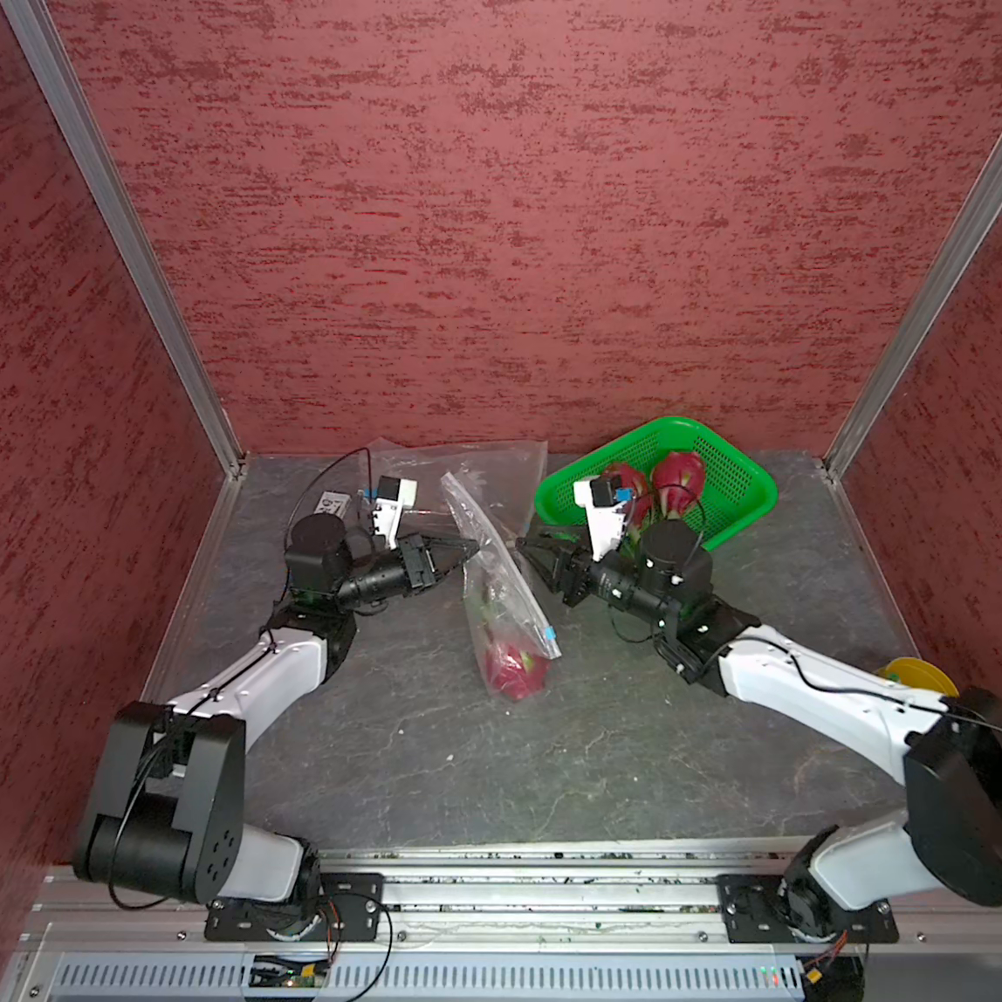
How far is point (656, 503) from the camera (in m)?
1.13
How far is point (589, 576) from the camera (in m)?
0.71
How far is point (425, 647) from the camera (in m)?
0.98
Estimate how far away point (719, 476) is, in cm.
115.6
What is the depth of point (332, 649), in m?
0.67
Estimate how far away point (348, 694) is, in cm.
93.2
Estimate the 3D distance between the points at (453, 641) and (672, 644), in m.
0.43
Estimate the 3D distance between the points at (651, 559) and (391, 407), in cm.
70.0
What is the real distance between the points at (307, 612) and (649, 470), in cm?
69.0
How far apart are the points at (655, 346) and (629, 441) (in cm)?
17.2
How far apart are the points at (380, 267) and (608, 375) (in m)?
0.42
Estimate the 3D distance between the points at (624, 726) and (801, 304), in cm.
71.3
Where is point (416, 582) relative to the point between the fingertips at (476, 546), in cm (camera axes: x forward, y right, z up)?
-7.2, -6.4, -3.8
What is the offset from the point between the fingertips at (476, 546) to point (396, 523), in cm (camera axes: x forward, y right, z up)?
-3.7, -9.3, 3.0
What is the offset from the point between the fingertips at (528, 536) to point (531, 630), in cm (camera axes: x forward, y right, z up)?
-1.9, 0.3, -11.3
